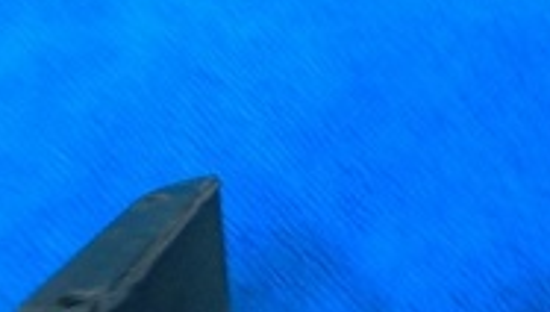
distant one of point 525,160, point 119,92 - point 119,92
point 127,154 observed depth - 14.3 cm
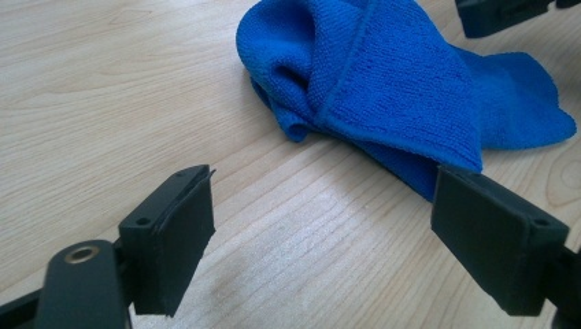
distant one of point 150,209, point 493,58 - point 493,58
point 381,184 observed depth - 15.7 cm
